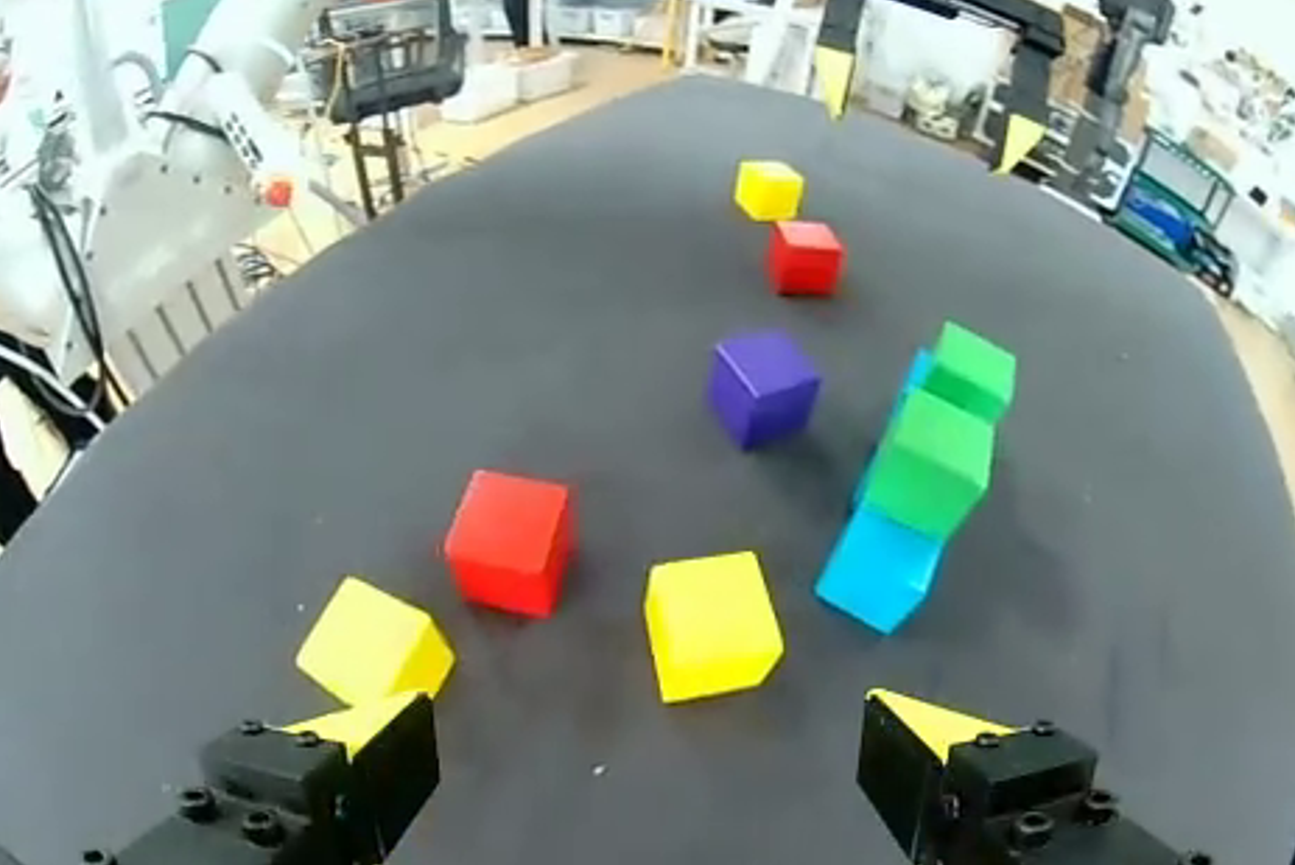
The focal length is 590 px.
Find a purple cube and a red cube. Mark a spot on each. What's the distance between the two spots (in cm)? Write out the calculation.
Purple cube: at (767, 384), depth ≈ 20.7 cm
Red cube: at (513, 524), depth ≈ 16.3 cm
Difference in the image plane ≈ 9.2 cm
Depth difference = 20.7 - 16.3 = 4.4 cm
Total distance = √(difference in the image plane² + depth difference²) = √(9.2² + 4.4²) = 10.2 cm
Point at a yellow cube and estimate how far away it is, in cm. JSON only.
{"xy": [711, 617], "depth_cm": 15.1}
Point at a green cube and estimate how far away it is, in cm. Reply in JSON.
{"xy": [935, 457], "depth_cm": 15.3}
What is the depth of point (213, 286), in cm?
44.0
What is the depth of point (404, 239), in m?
0.307
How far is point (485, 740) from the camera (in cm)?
15.4
